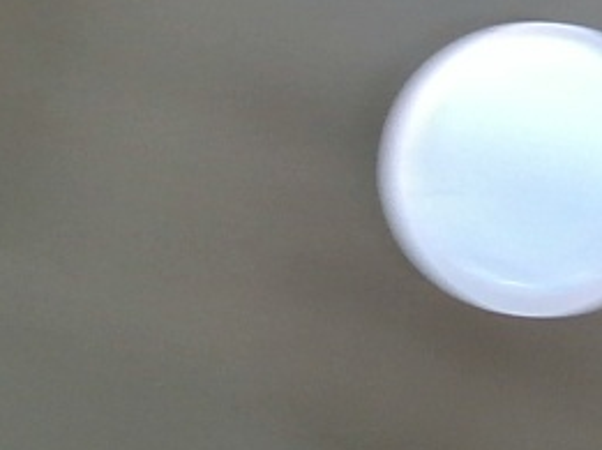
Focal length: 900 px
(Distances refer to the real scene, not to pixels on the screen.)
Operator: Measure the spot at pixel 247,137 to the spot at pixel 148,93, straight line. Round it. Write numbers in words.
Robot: seven centimetres
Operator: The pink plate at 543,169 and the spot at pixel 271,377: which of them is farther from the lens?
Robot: the spot at pixel 271,377
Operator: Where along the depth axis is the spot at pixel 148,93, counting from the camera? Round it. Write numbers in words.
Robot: fifty-nine centimetres
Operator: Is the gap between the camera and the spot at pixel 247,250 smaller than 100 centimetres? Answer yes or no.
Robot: yes
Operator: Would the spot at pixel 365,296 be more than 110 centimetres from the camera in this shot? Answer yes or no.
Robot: no
